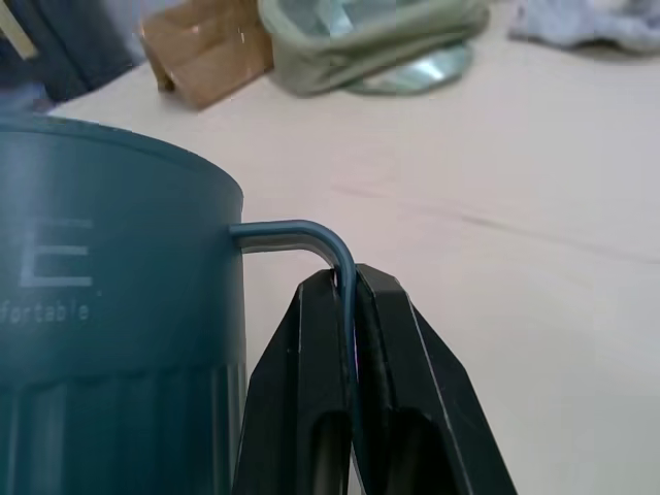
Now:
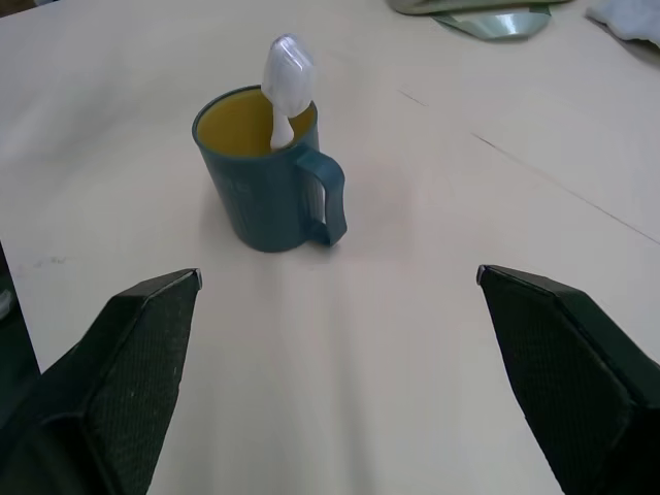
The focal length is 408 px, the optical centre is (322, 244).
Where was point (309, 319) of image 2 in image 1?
out of view
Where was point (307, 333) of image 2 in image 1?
out of view
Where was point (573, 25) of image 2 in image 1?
[501, 50]
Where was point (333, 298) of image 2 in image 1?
out of view
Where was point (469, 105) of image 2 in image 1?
[429, 173]
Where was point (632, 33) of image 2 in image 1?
[573, 37]
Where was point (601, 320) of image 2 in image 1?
on the gripper
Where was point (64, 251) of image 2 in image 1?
out of view
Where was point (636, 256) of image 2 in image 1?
out of view
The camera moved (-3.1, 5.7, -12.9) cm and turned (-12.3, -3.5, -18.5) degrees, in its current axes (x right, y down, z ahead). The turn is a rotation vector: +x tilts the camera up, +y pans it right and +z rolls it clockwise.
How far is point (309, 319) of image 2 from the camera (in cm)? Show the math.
Same point in image 1: out of view, so can't triangulate
Depth by eye ≈ 26.2 cm
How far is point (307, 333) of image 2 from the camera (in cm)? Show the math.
Same point in image 1: out of view, so can't triangulate
Depth by eye ≈ 25.6 cm
